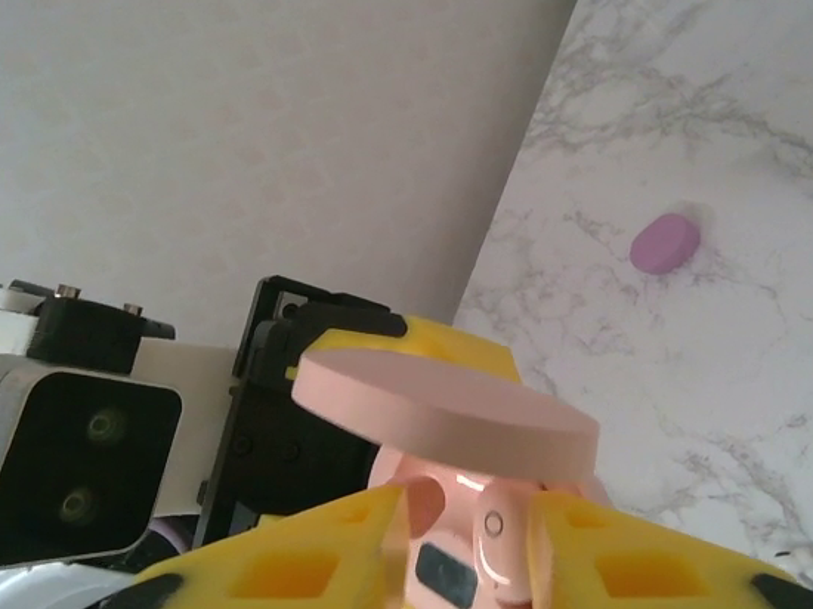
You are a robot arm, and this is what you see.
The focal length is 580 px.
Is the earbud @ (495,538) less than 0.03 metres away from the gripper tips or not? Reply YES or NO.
YES.
